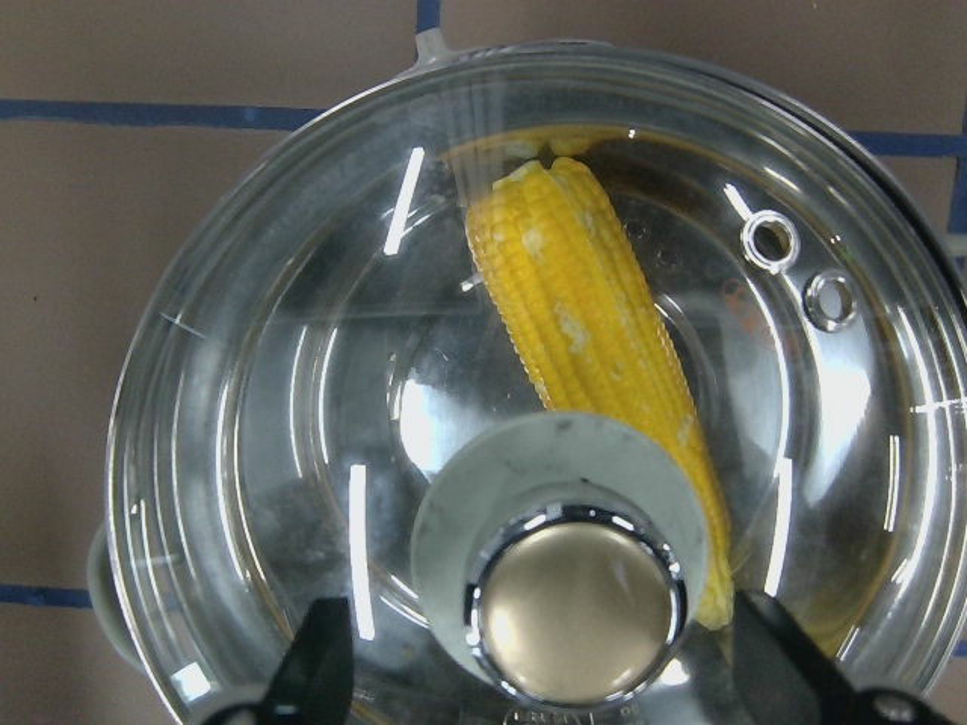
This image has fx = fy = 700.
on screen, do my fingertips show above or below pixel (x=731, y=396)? Below
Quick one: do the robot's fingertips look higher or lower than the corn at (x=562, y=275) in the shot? Lower
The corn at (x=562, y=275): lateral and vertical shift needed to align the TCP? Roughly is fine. Right by 0 inches / up by 3 inches
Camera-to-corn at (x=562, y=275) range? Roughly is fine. 9 inches
